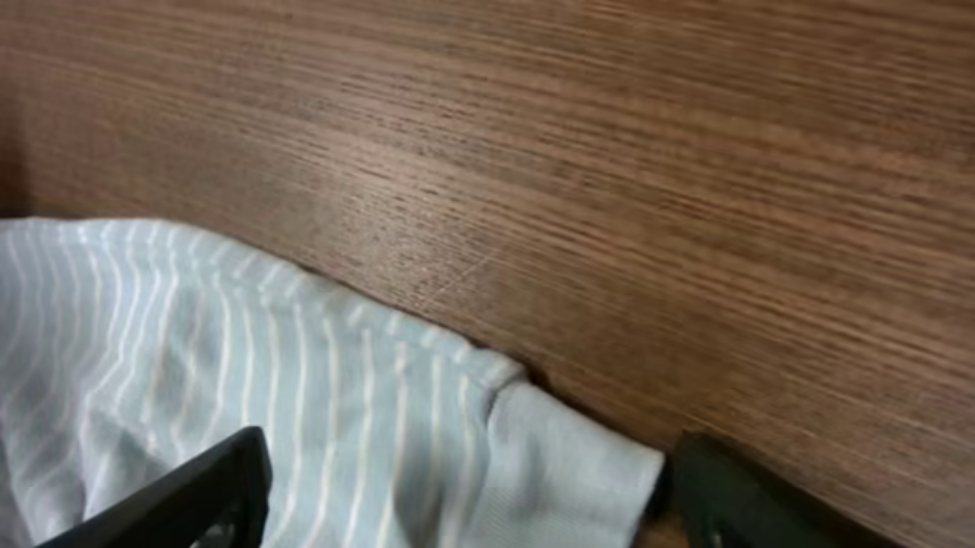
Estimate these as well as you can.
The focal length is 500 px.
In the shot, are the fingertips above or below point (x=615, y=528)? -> In the shot, the fingertips are above point (x=615, y=528).
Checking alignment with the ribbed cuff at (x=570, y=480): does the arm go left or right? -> Easy: right.
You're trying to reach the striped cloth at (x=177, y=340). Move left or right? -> I'm going with left.
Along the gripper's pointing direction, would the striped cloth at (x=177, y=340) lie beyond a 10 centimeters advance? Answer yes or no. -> No.
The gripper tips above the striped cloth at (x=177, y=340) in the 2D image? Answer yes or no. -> No.
